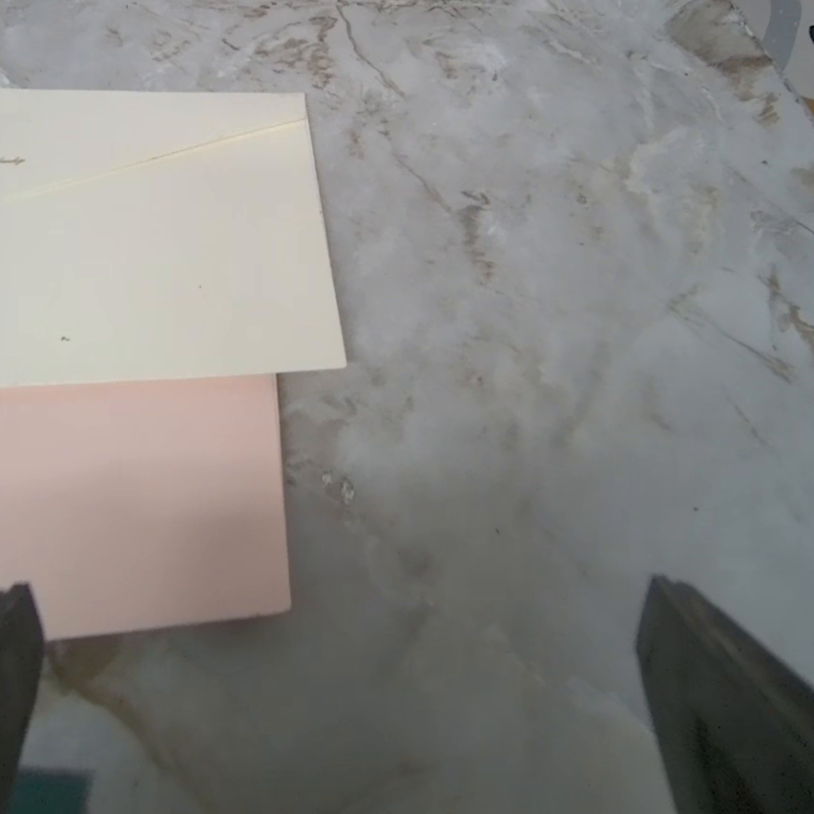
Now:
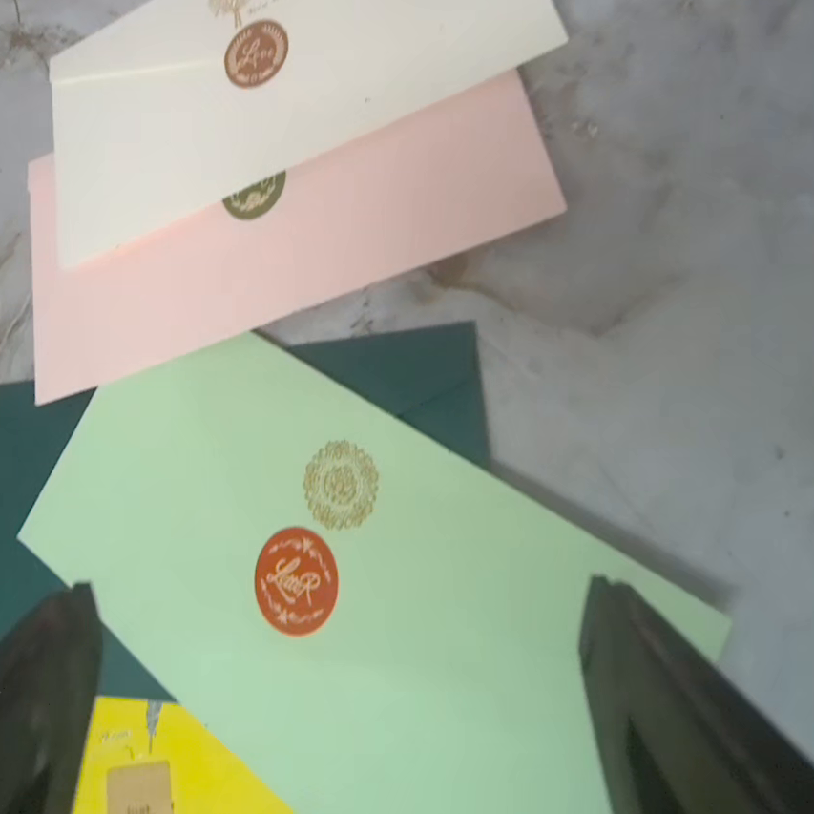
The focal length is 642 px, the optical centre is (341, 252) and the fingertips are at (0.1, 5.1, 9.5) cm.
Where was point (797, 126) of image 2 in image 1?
[575, 574]
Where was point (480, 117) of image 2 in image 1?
[212, 420]
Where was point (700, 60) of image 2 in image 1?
[482, 449]
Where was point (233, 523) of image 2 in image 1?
out of view
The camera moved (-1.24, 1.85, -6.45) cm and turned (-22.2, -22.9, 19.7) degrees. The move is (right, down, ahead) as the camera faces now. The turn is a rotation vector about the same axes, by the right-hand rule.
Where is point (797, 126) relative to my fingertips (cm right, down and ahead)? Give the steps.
Match in image 1: (575, 574)
Lens distortion: small
With the camera's turn undone = (575, 574) rotated by (22.2, 22.9, -19.7) degrees = (969, 191)
Disparity in x = 969 − 797 = 172 px
Pixels from centre = 969 − 341 = 628 px
Depth = (focal length × move right − pixels from centre × move ahead) / disparity = (642 × (-1.24) − 628 × (-6.45)) / 172 = (-796.08 − (-4050.6)) / 172 = 3254.52 / 172 = 18.9 cm
Right of the camera ≈ 13.5 cm
Down from the camera ≈ -3.5 cm
From the fingertips = (right, down, depth) − fingertips = (13.5, -3.5, 18.9) − (0.1, 5.1, 9.5) = (13.4, -8.6, 9.4) cm
Is that point where the fingertips would close? no
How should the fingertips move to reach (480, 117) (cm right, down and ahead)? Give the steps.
Match in image 1: (212, 420)
Lens distortion: small, but non-square pixels can throw off triangulation
Depth by eye ≈ 22.7 cm
Right of the camera ≈ 4.9 cm
Down from the camera ≈ -4.4 cm
From the fingertips = (right, down, depth) − fingertips = (4.9, -4.4, 22.7) − (0.1, 5.1, 9.5) = (4.8, -9.5, 13.2) cm
Is that point where the fingertips would close? no
